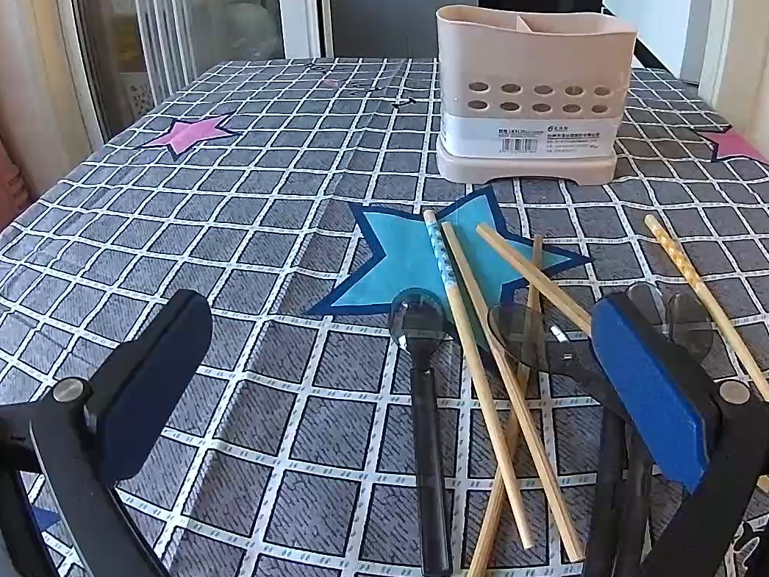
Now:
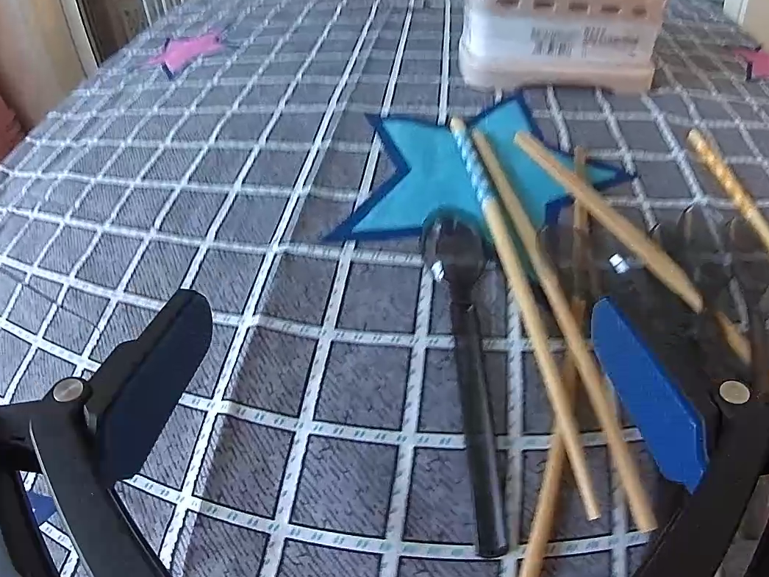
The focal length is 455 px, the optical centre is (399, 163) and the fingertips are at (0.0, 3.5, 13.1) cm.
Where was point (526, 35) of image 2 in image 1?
[495, 134]
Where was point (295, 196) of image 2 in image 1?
[284, 275]
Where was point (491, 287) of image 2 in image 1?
[448, 356]
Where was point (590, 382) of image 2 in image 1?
[529, 436]
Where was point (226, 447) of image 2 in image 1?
[214, 476]
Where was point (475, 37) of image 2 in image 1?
[450, 136]
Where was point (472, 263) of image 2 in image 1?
[433, 336]
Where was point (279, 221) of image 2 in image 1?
[268, 294]
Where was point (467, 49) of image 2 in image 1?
[443, 146]
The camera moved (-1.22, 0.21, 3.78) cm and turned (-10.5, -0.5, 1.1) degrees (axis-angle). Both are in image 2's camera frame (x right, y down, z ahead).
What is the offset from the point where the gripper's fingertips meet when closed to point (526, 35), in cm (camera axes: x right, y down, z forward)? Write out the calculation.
In image 1: (495, 134)
Lens distortion: too large to triangulate
Estimated depth ≈ 30.1 cm
Right of the camera ≈ 8.9 cm
Down from the camera ≈ -9.0 cm
From the fingertips = (right, down, depth) − fingertips = (8.9, -9.0, 30.1) − (0.0, 3.5, 13.1) = (8.9, -12.5, 17.0) cm
Would the fingertips close on that exact spot? no
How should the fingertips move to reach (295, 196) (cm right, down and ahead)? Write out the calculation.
In image 1: (284, 275)
Lens distortion: small
Without the rotation = (284, 275) rotated by (10.5, 0.5, -1.1) degrees = (293, 191)
Shift in y = 191 − 196 = -5 px, too small to triangulate
Estimated depth ≈ 24.9 cm
Right of the camera = (x − centre x) × depth ÷ focal length = (295 − 399) × 24.9 ÷ 455 = -5.7 cm
Down from the camera = (y − centre y) × depth ÷ focal length = (196 − 163) × 24.9 ÷ 455 = 1.8 cm
From the fingertips = (right, down, depth) − fingertips = (-5.7, 1.8, 24.9) − (0.0, 3.5, 13.1) = (-5.7, -1.7, 11.8) cm
Would the fingertips close on that exact spot? no
